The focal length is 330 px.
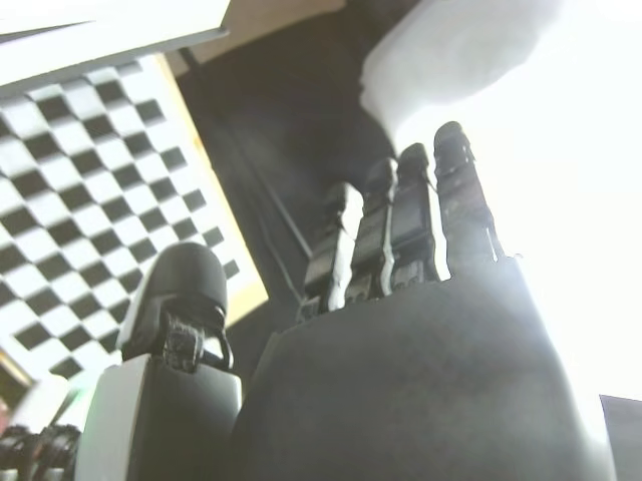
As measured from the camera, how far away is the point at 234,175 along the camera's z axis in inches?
34.11

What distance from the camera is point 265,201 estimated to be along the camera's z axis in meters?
0.88
